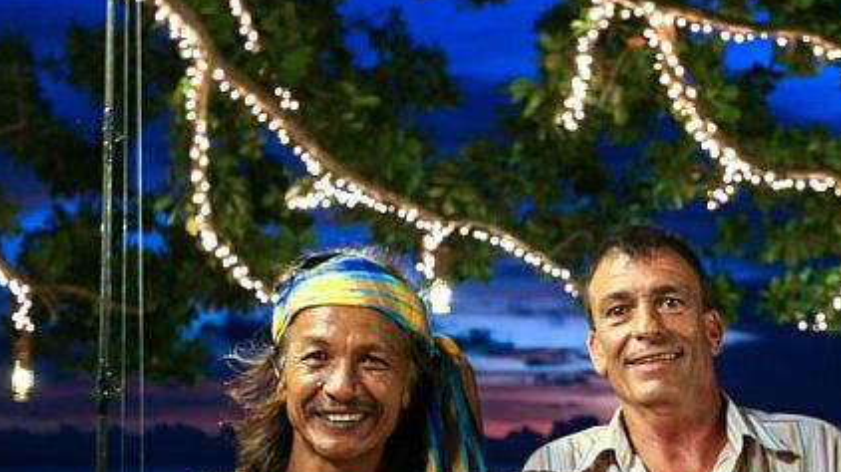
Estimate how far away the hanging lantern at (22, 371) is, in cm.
851.6
